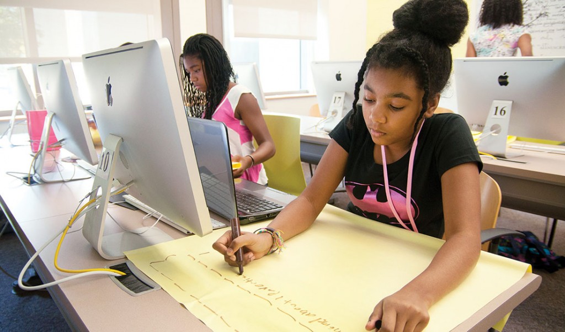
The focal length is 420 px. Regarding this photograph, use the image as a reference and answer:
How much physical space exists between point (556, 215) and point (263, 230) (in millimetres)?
1235

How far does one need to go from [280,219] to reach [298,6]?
3996mm

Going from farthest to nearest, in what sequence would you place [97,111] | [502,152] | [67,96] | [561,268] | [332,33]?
[332,33]
[561,268]
[502,152]
[67,96]
[97,111]

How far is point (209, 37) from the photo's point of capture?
6.24ft

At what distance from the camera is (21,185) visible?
4.97 feet

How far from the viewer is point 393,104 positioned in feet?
3.11

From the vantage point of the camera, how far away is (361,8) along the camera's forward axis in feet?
16.5

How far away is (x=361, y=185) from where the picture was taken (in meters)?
1.15

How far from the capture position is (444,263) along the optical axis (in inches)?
30.6

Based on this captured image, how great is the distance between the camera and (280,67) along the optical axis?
4859mm

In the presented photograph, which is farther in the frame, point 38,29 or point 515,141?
point 38,29

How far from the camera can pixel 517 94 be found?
5.85 feet

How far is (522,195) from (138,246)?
1.45 m

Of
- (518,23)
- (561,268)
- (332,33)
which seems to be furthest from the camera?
(332,33)

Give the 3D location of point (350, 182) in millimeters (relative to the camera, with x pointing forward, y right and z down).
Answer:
(1184, 190, 46)

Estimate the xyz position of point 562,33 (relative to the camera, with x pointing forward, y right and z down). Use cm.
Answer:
(349, 232, -109)

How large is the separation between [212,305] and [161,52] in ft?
1.41

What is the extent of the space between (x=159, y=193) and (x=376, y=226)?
53 centimetres

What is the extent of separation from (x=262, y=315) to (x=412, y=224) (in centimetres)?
54

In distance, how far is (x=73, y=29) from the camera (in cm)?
332

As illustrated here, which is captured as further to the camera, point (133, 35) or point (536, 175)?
point (133, 35)

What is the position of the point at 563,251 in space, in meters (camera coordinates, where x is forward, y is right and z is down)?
(2.42, 1.61, 0.49)

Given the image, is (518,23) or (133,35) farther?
(133,35)
